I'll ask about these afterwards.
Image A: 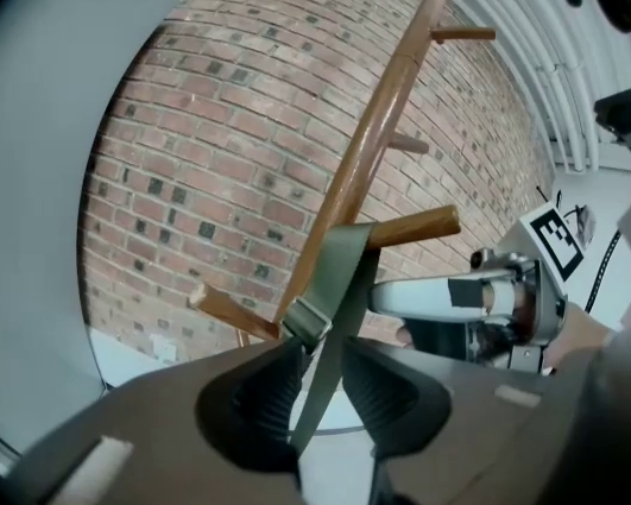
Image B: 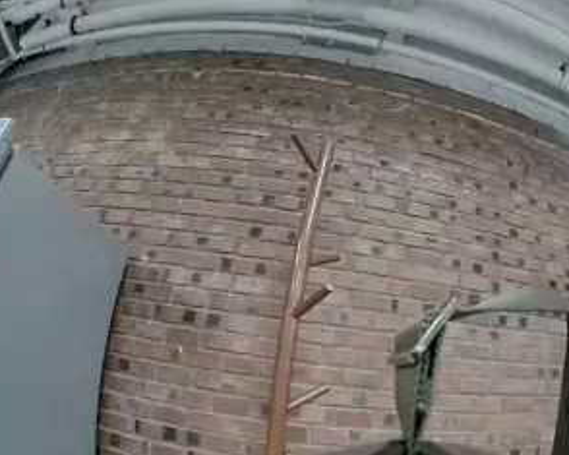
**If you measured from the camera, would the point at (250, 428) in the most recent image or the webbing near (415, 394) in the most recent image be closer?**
The webbing near (415, 394) in the most recent image.

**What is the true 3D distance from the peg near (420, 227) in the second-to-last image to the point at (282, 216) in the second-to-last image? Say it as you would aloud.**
Forty-one centimetres.

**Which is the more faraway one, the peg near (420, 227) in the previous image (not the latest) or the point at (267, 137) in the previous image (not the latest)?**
The point at (267, 137) in the previous image (not the latest).

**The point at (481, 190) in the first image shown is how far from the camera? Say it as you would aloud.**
Fifty-eight centimetres.

